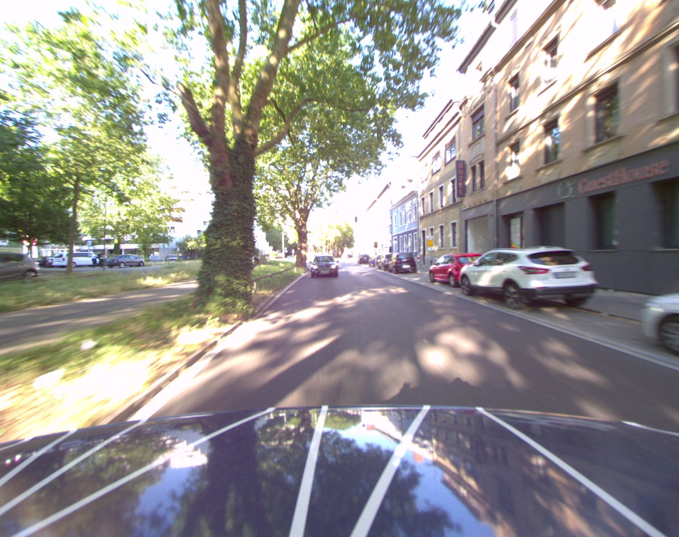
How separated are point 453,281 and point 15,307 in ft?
45.6

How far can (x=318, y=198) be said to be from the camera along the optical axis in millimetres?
32470

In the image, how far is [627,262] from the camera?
9.97 metres

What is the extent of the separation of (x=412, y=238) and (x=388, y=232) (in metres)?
15.0

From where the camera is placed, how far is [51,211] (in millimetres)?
20182

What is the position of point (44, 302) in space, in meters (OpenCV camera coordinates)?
(-7.72, 0.87, 7.50)

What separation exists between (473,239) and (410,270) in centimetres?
467

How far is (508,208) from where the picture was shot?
52.6 ft

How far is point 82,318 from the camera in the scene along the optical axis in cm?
656

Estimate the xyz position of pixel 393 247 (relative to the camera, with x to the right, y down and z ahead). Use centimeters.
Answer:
(794, -328, 4566)

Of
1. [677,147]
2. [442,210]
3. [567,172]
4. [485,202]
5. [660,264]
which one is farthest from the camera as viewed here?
[442,210]

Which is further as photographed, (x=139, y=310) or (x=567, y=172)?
(x=567, y=172)

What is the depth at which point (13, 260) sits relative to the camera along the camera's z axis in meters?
13.2

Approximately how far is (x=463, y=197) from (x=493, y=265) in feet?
42.2

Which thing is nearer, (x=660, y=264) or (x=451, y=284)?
(x=660, y=264)

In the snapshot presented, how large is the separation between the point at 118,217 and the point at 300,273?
1326 inches

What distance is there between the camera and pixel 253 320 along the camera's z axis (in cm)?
752

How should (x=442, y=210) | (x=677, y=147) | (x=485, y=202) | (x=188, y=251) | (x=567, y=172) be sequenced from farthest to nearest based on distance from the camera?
(x=188, y=251)
(x=442, y=210)
(x=485, y=202)
(x=567, y=172)
(x=677, y=147)

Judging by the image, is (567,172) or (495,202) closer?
(567,172)

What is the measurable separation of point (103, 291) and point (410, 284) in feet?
42.5

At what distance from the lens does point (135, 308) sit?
7.96 m

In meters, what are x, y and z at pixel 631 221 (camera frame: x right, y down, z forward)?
(9.05, -1.48, 9.76)

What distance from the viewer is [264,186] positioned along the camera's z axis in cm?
2079
